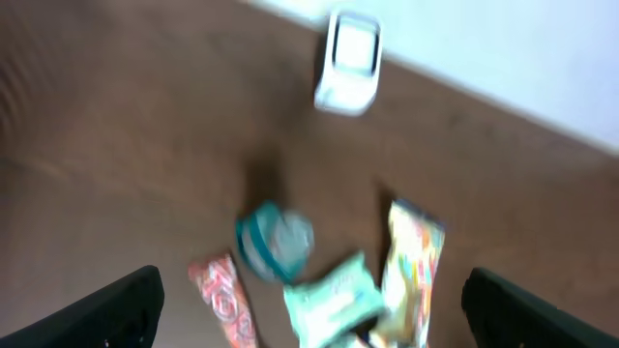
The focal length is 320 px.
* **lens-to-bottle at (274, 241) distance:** 27.7 centimeters
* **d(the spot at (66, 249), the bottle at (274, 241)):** 23.6 centimeters
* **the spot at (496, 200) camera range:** 57.4 centimeters
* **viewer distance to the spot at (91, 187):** 35.6 centimeters
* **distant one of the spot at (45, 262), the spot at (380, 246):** The spot at (380, 246)
